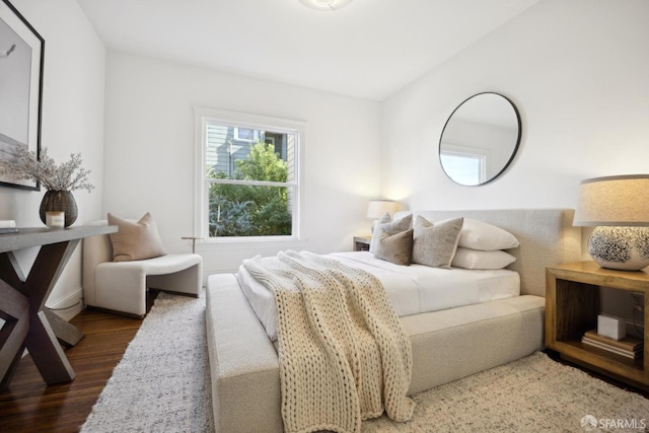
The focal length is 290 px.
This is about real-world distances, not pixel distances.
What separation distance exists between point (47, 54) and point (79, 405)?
7.65 feet

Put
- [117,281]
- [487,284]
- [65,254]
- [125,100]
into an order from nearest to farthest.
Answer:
[65,254]
[487,284]
[117,281]
[125,100]

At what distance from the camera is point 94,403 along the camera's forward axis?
4.55 ft

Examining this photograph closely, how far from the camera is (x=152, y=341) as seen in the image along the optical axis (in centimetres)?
204

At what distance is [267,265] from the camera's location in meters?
2.14

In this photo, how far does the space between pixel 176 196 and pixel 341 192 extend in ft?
7.08

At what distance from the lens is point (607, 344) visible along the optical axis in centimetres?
170

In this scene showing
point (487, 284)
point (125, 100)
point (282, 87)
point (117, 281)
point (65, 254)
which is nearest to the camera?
point (65, 254)

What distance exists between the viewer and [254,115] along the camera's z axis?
12.3ft

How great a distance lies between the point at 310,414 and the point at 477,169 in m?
2.66

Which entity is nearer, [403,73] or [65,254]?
[65,254]

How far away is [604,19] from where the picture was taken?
2.01m

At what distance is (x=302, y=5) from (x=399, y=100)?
2069 mm

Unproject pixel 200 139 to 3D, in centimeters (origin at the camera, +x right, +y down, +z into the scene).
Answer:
(-151, -94, 353)

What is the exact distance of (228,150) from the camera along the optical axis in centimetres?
377

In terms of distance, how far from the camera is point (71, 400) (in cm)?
141

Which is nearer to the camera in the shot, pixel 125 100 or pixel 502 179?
pixel 502 179

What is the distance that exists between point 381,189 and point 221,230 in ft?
7.91

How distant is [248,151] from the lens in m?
3.87

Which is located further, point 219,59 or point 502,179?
point 219,59

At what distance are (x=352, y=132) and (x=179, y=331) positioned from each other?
3.36 meters

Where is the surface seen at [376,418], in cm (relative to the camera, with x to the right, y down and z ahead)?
(24, 92, 132)

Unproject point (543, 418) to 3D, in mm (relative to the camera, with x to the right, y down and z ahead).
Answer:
(983, 908, 1305)
